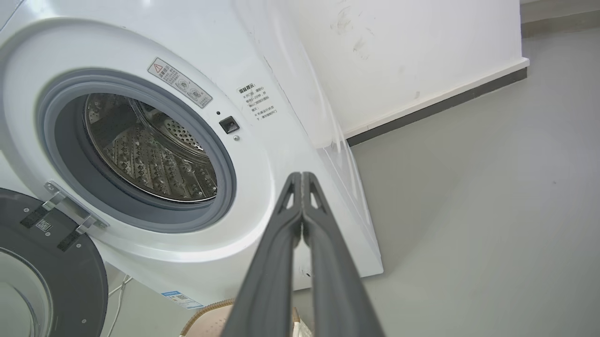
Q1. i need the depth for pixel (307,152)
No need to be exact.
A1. 340 mm

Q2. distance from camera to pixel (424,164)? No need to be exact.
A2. 757 mm

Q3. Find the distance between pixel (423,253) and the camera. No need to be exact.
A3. 543 mm

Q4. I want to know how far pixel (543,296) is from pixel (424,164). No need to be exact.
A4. 450 mm

